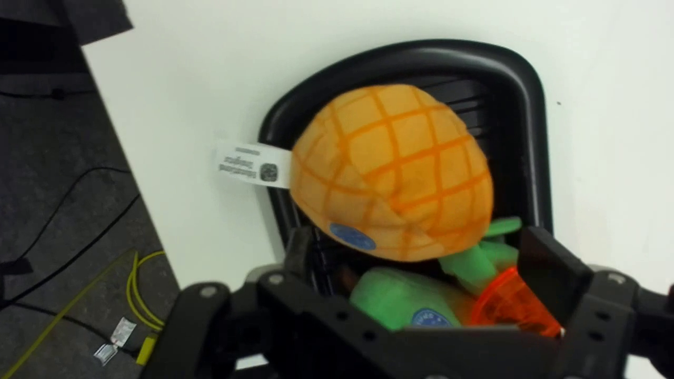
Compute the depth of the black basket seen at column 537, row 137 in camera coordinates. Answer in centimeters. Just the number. 19.7
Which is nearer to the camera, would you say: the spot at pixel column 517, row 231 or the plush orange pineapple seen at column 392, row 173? plush orange pineapple seen at column 392, row 173
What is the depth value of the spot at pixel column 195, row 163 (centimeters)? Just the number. 23.6
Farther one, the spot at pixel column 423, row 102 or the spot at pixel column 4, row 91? spot at pixel column 4, row 91
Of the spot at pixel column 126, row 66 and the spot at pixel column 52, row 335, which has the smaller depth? spot at pixel column 126, row 66
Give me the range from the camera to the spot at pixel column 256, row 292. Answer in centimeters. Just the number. 11.3
